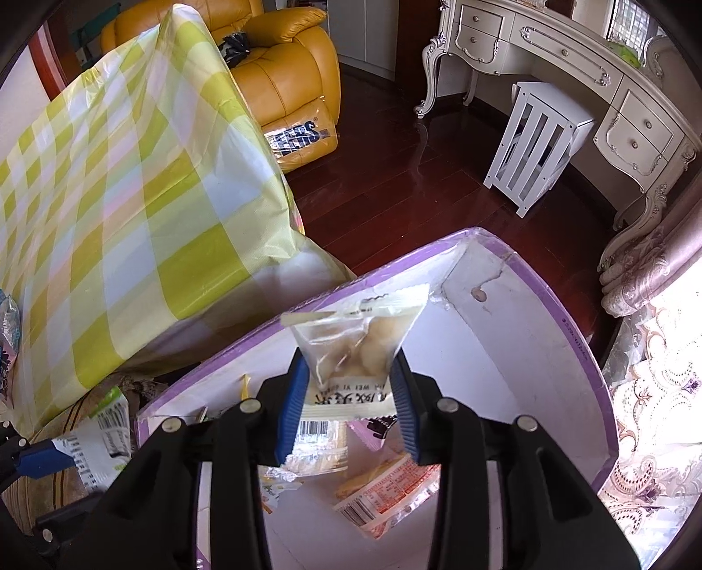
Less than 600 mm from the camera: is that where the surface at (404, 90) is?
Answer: no
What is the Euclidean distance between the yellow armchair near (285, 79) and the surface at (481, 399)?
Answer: 972 mm
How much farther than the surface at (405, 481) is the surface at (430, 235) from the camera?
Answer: 709 mm
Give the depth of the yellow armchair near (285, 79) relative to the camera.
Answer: 672 mm
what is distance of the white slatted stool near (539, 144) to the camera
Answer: 635 mm
